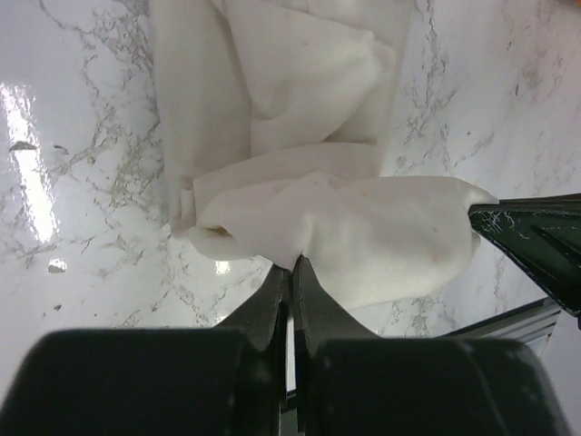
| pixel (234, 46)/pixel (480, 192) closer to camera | pixel (480, 192) |
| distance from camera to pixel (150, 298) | 30.6 cm |
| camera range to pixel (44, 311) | 27.0 cm |
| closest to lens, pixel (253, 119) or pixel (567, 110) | pixel (253, 119) |
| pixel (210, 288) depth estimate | 32.8 cm |
